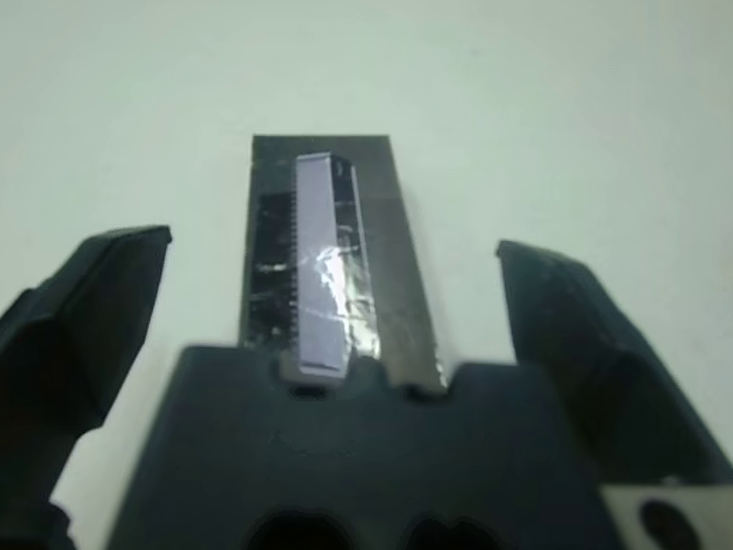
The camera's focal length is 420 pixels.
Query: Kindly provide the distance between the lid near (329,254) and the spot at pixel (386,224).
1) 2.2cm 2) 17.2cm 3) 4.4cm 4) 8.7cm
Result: 1
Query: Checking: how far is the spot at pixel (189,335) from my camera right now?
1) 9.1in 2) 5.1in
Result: 2
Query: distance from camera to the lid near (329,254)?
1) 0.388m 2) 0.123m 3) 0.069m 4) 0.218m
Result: 2
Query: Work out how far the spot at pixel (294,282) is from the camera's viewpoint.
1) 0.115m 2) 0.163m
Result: 1
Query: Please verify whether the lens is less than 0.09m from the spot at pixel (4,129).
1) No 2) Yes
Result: 1
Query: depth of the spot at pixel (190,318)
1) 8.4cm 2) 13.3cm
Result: 2
